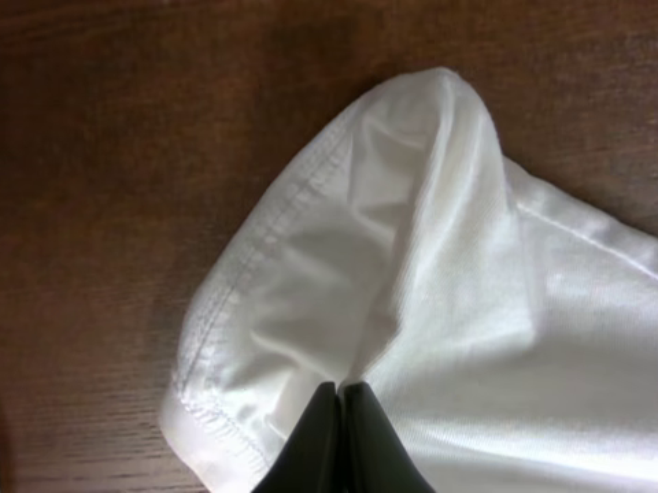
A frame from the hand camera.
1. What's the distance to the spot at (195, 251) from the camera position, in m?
0.143 meters.
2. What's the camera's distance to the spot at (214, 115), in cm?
13.0 centimeters.
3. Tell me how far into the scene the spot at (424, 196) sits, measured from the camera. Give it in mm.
117 millimeters.
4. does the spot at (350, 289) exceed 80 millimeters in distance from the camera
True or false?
True.
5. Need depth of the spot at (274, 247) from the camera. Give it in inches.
5.2 inches.
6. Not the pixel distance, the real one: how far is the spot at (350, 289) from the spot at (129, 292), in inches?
3.0 inches.
